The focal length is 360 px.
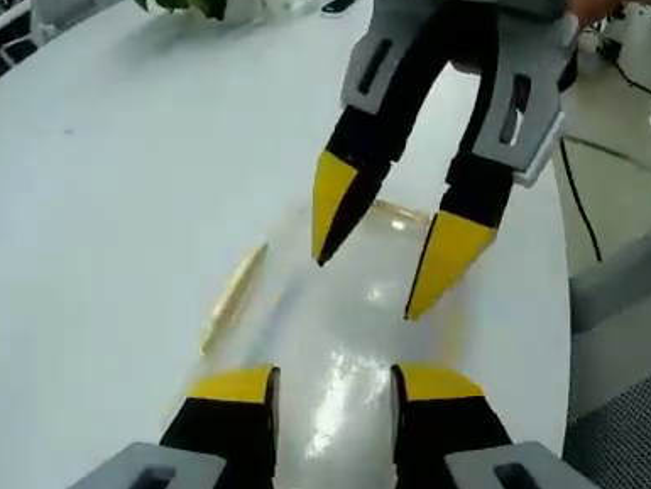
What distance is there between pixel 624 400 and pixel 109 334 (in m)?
0.38

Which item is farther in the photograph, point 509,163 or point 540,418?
point 540,418

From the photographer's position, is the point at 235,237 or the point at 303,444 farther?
the point at 235,237

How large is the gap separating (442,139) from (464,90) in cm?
12.5

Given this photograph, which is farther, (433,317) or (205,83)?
(205,83)

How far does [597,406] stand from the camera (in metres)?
0.20

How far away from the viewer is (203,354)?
0.727 ft

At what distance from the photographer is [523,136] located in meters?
0.11

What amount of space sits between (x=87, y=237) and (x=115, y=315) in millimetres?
93

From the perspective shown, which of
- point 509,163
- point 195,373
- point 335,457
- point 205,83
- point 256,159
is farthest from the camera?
point 205,83

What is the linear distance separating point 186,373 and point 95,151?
0.29m

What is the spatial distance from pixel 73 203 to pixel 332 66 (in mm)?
372

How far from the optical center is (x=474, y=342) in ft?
0.74

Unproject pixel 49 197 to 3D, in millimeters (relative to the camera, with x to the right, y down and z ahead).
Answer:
(-306, -39, 308)

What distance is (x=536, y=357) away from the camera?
8.38 inches

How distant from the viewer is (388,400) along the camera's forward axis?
0.670ft

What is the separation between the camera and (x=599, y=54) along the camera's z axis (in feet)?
8.60

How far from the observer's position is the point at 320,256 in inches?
6.42

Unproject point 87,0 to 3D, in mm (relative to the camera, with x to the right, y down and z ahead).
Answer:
(-1436, -1323, 1367)

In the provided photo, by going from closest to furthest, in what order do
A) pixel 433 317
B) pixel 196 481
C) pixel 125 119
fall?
pixel 196 481 < pixel 433 317 < pixel 125 119

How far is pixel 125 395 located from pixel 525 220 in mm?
347

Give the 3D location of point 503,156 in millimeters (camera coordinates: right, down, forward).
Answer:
(61, -29, 110)

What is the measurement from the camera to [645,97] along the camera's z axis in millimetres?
2127
